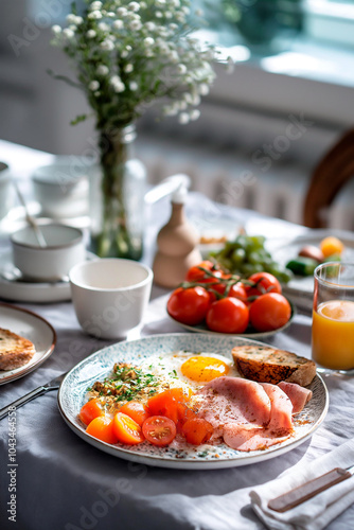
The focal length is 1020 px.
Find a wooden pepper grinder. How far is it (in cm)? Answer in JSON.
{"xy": [176, 245], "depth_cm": 135.0}
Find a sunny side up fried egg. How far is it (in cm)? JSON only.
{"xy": [189, 369], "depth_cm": 110.6}
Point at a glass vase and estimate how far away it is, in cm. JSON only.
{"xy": [118, 197], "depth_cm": 138.1}
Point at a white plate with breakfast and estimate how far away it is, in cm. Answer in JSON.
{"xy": [200, 403], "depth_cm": 102.4}
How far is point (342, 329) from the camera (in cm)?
114.4
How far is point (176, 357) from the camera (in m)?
1.14
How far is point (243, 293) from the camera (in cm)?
125.1
